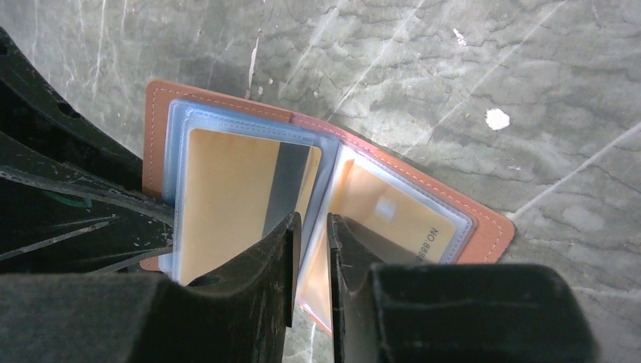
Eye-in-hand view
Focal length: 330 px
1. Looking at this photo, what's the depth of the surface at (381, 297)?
Measured from the camera, the surface at (381, 297) is 3.3 cm away.
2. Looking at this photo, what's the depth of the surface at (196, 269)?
Measured from the camera, the surface at (196, 269) is 15.4 cm away.
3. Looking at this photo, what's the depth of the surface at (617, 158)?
Measured from the camera, the surface at (617, 158) is 9.2 cm away.
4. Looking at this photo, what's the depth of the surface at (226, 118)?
Measured from the camera, the surface at (226, 118) is 13.1 cm away.
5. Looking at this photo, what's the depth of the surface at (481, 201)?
Measured from the camera, the surface at (481, 201) is 11.7 cm away.
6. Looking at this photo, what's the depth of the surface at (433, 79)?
Measured from the camera, the surface at (433, 79) is 11.7 cm away.
